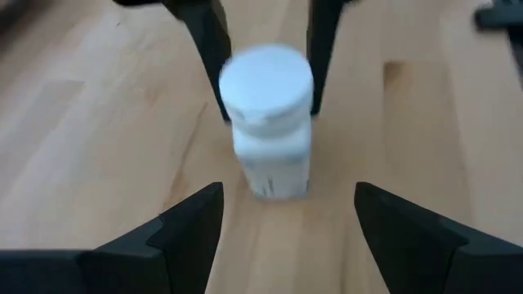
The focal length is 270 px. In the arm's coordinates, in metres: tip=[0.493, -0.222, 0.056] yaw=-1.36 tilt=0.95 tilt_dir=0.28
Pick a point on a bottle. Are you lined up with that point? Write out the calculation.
Bottle: at (268, 122)
Where the gripper would land if lowered vertically: (290, 234)
Gap right in the image ≈ -0.005 m
Gap up in the image ≈ 0.018 m
Image right, in the arm's axes = (cos(yaw), sin(yaw)) = (cos(-1.36), sin(-1.36)) = (0.209, -0.978)
Image up, in the arm's axes = (-sin(yaw), cos(yaw)) = (0.978, 0.209)
Move = gap right × image right + gap up × image up = -0.005 × (0.209, -0.978) + 0.018 × (0.978, 0.209) = (0.017, 0.009) m
Goal = tip + move = (0.493, -0.222) + (0.017, 0.009) = (0.510, -0.213) m
Length of the move = √(0.017² + 0.009²) = 0.019 m
Lined up (within 0.02 m)? 0.019 < 0.02, so yes
